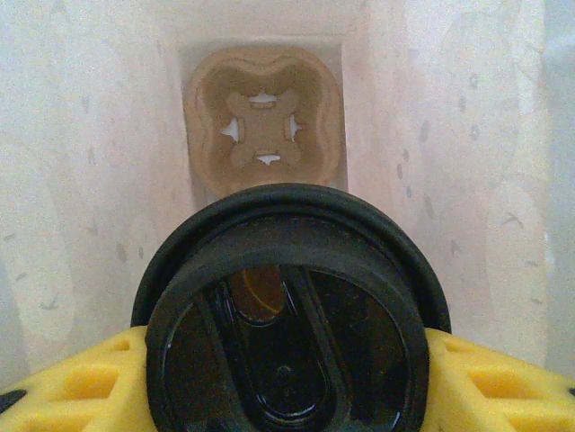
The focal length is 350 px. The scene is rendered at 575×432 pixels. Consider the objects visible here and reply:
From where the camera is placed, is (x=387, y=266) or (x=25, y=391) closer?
(x=25, y=391)

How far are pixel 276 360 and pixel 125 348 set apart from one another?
0.035 m

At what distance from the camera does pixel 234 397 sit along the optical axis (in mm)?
82

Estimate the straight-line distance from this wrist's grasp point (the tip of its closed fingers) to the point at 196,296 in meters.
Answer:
0.032

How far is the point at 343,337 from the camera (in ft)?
0.266

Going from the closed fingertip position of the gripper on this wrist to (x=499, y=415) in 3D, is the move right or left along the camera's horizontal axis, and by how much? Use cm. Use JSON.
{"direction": "right", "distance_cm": 3.3}

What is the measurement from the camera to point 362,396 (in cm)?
8.1

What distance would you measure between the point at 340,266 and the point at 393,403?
0.035m

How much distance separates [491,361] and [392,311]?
22mm

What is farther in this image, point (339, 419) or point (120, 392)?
point (339, 419)

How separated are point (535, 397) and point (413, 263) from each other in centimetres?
3.9

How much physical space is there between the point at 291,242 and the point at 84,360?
0.050m

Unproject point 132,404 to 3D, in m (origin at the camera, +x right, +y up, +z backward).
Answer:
(-0.028, -0.033, -0.061)

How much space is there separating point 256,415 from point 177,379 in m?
0.022

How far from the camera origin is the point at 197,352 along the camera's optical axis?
0.261ft

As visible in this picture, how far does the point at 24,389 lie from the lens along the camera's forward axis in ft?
0.205

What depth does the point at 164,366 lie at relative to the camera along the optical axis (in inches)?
2.94

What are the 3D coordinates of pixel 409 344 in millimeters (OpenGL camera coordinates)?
(26, -29, -77)

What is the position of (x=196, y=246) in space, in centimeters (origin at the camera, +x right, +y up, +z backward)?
(-2.5, -0.9, -9.3)

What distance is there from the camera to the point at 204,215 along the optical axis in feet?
0.295

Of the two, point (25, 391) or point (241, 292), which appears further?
point (241, 292)

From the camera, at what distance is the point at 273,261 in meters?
0.076

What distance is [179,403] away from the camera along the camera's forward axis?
0.263 feet

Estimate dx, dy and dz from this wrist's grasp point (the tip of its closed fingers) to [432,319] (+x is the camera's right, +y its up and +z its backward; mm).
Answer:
(38, 6, -2)
